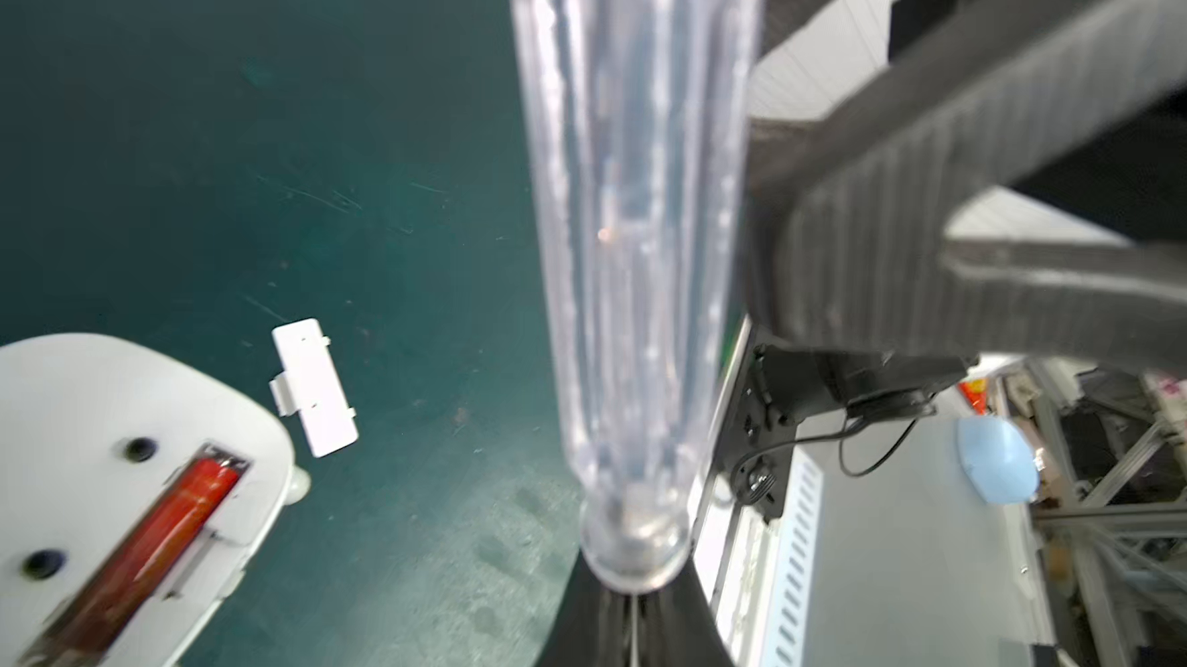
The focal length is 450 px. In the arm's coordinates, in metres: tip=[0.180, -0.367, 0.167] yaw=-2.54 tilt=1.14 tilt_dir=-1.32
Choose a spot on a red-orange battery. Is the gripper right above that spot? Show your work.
Red-orange battery: pixel (189, 502)
Going straight down, the gripper lands at: (430, 553)
Offset right in the picture ≈ -0.084 m
Offset up in the picture ≈ 0.009 m
Picture right, in the arm's axes = (cos(yaw), sin(yaw)) = (cos(-2.54), sin(-2.54)) = (-0.824, -0.566)
Picture up, in the arm's axes = (-sin(yaw), cos(yaw)) = (0.566, -0.824)
Move = offset right · picture right + offset up · picture up = -0.084 · (-0.824, -0.566) + 0.009 · (0.566, -0.824) = (0.074, 0.040) m
Target = tip + move = (0.180, -0.367) + (0.074, 0.040) = (0.254, -0.327) m
Length of the move = √(0.074² + 0.040²) = 0.084 m
Lined up (within 0.02 m)? 0.084 ≥ 0.02, so no
